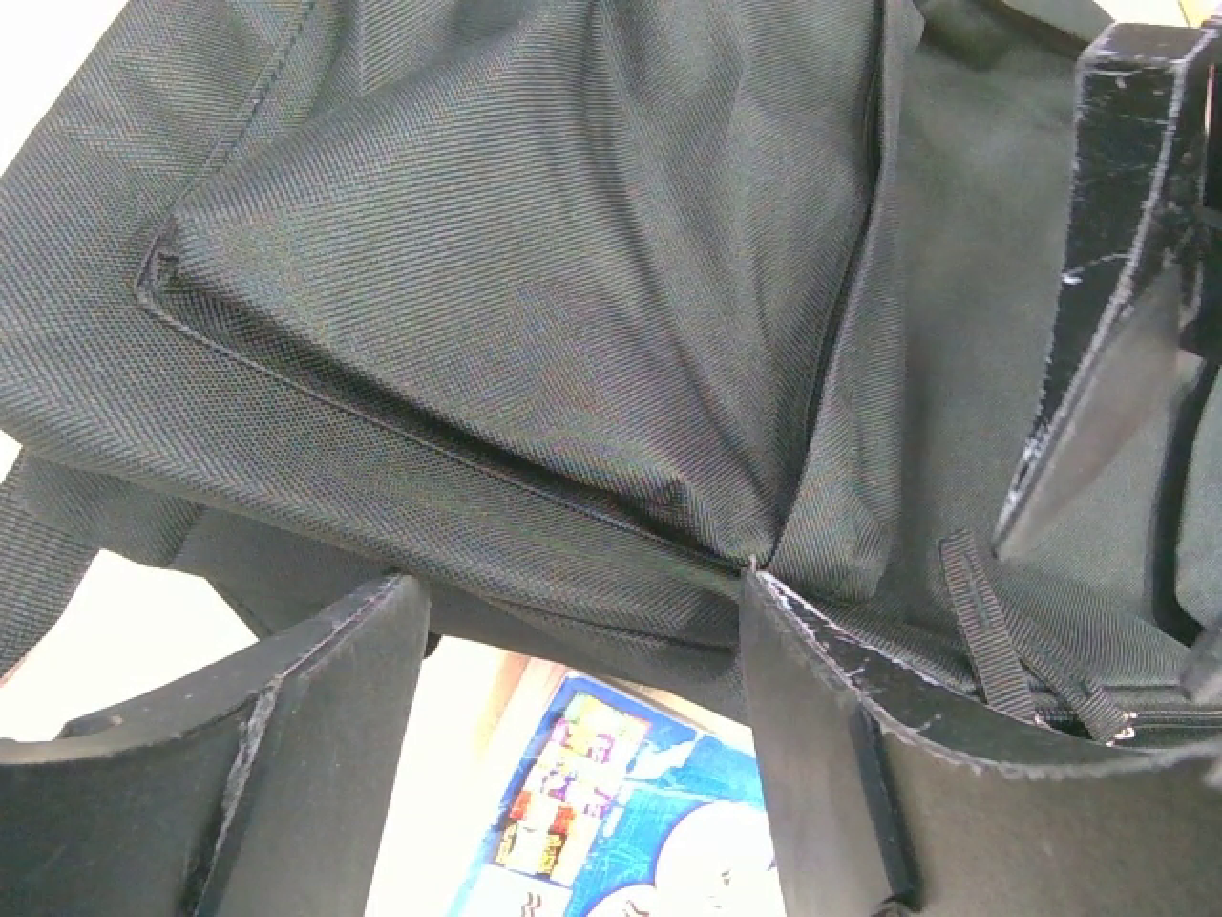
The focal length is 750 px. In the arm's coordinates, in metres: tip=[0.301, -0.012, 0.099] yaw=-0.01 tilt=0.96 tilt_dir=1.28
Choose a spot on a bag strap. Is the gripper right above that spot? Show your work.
Bag strap: pixel (44, 564)
Where the gripper would land: (576, 585)
Error right in the image ≈ -0.113 m
Error up in the image ≈ 0.002 m
Image right, in the arm's axes = (cos(yaw), sin(yaw)) = (cos(-0.01), sin(-0.01)) = (1.000, -0.010)
Image up, in the arm's axes = (-sin(yaw), cos(yaw)) = (0.010, 1.000)
Move = error right × image right + error up × image up = -0.113 × (1.000, -0.010) + 0.002 × (0.010, 1.000) = (-0.113, 0.003) m
Goal = tip + move = (0.301, -0.012) + (-0.113, 0.003) = (0.188, -0.009) m
Length of the move = √((-0.113)² + 0.003²) = 0.113 m
Lined up (within 0.02 m)? 0.113 ≥ 0.02, so no
